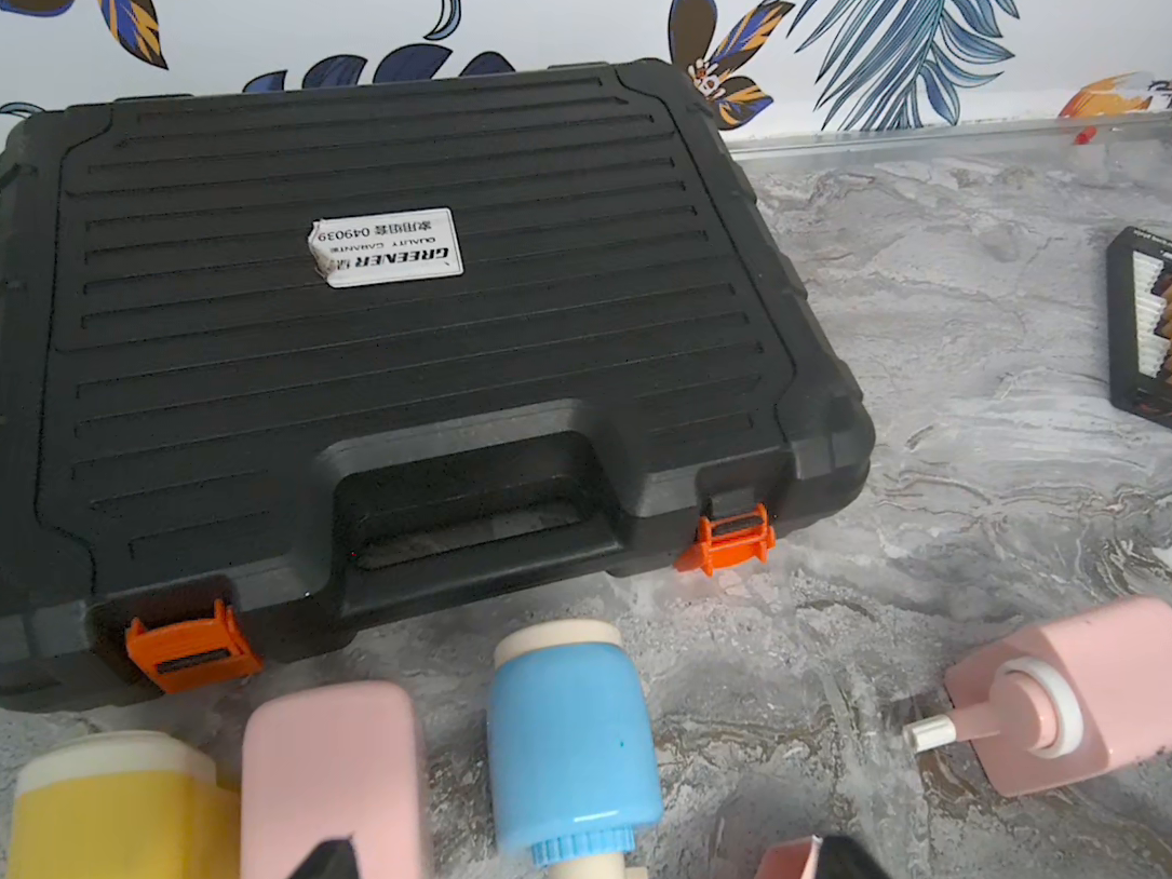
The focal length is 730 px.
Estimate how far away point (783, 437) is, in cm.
30.8
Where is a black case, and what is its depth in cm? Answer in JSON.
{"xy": [377, 364], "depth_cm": 30.3}
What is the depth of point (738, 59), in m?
0.501
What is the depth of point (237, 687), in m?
0.310
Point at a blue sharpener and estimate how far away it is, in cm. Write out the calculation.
Position in the image: (574, 755)
Opposite edges: (492, 797), (659, 779)
Span in pixels = sqrt((659 - 492)**2 + (797 - 779)**2) = 168 px
True span ~ 5.5 cm
Depth = focal length * true span / span in pixels = 730 * 5.5 / 168 = 23.9 cm
